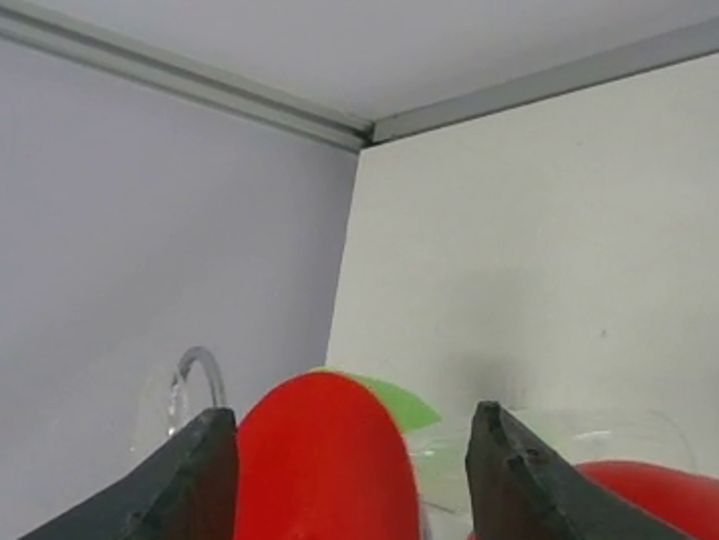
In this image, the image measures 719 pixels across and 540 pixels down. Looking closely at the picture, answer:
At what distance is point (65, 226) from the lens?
75.6 centimetres

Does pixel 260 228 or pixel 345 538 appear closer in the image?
pixel 345 538

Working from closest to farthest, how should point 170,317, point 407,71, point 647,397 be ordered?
point 647,397 < point 407,71 < point 170,317

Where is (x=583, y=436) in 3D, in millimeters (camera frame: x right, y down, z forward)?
(147, 110, 566)

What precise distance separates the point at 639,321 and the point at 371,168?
38.0 centimetres

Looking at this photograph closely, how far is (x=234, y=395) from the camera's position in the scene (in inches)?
32.85

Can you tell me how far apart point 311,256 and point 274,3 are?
29.1 cm

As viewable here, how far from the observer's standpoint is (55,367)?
747 mm

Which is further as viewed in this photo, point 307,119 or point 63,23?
point 307,119

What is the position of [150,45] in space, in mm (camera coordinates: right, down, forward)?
(-184, -196, 772)

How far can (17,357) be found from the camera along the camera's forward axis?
28.74 inches

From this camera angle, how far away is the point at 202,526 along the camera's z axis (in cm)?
11.1

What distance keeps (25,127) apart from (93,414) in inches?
9.96

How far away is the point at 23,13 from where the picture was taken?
2.399 ft

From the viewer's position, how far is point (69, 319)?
2.475ft

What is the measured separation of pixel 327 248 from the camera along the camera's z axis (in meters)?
0.89

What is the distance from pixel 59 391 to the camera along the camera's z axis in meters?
0.75

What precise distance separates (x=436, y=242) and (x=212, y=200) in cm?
22.4

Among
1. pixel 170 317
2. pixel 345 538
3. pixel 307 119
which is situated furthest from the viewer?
pixel 307 119

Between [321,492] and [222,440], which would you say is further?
[321,492]

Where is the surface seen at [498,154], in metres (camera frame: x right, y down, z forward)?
(0.112, -0.093, 0.707)

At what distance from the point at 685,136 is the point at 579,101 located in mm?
107

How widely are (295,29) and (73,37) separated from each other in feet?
0.67
